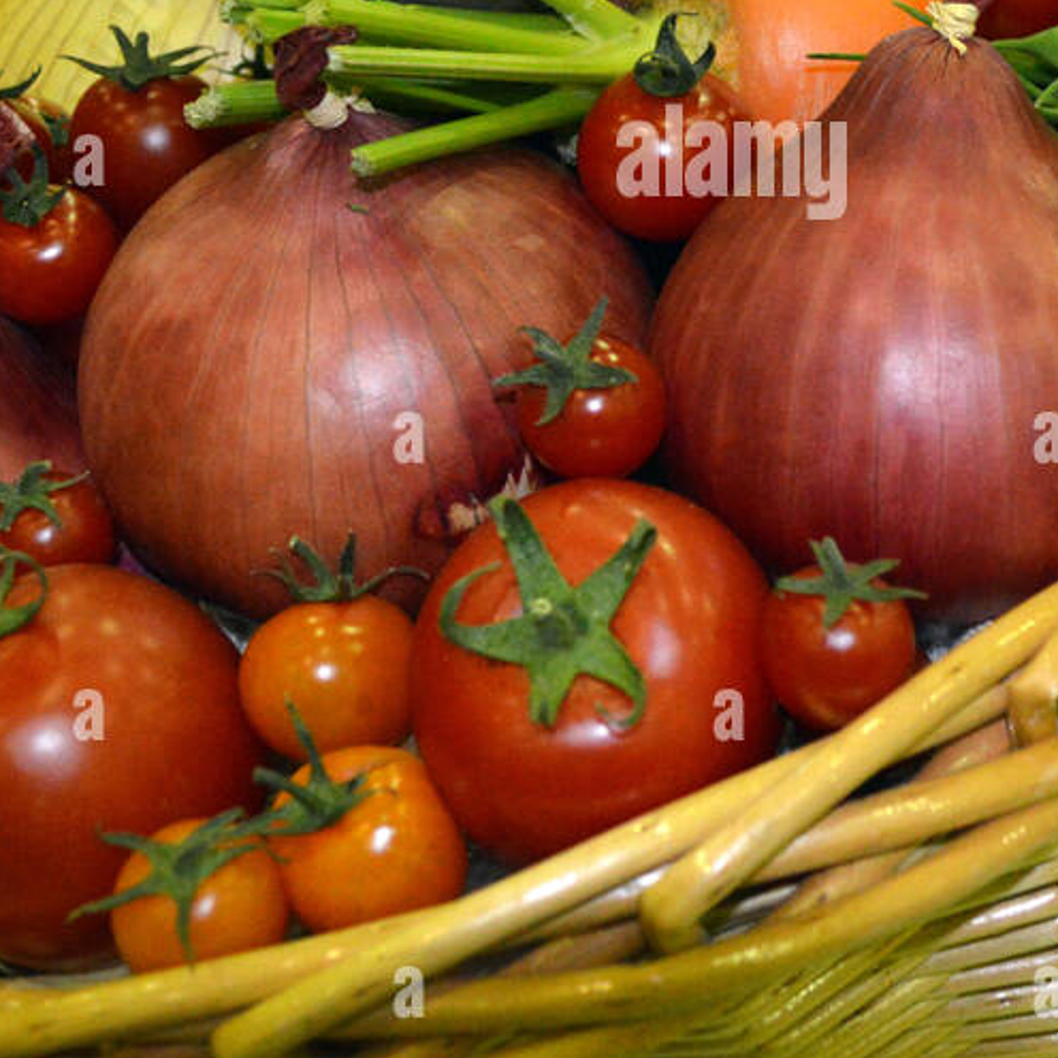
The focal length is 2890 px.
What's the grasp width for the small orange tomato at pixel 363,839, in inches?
1.2 inches

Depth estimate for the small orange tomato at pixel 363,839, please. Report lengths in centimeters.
47.6 centimeters

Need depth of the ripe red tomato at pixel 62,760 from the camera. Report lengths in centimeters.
47.6 centimeters

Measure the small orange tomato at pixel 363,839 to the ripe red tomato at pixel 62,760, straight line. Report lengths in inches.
2.0 inches

